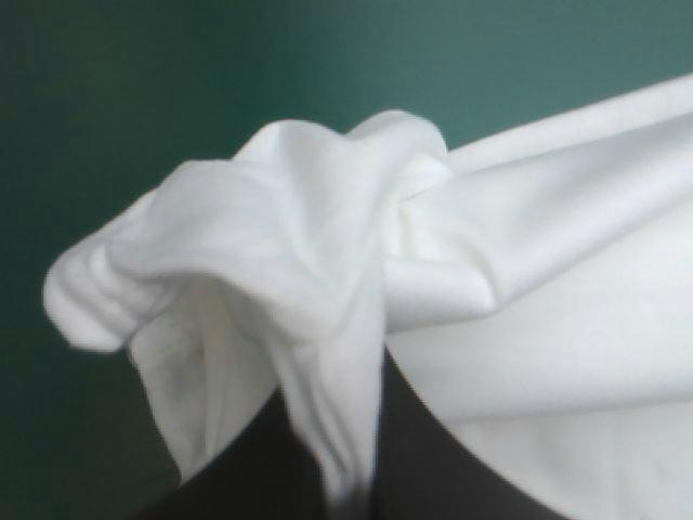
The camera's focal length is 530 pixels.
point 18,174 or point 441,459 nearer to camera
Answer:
point 441,459
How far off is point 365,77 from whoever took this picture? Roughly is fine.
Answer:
17 centimeters
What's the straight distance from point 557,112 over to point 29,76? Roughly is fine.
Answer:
17 centimeters
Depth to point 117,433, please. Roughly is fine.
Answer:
18 centimeters
